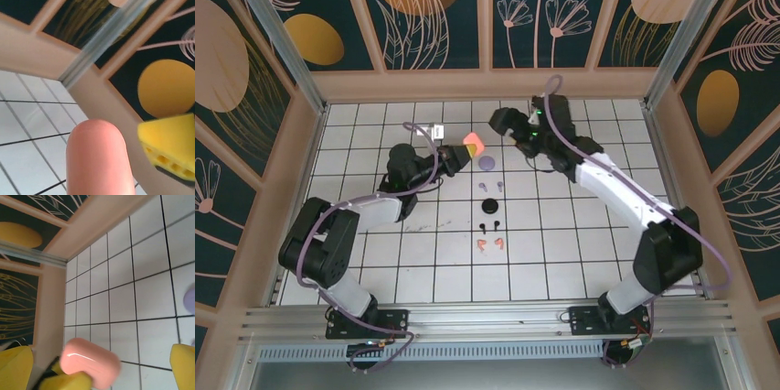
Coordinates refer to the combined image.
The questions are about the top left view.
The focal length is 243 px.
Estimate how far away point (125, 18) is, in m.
0.74
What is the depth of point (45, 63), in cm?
70.9
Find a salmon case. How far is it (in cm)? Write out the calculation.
Position in the image: (99, 172)
Edge pixels: (66, 177), (132, 175)
Size in the image = sqrt((132 - 66)^2 + (177 - 175)^2) = 66 px
Physical size ≈ 2.0 cm
Depth = focal length * physical size / size in the image = 243 * 2.0 / 66 = 7.4 cm
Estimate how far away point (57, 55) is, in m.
0.72
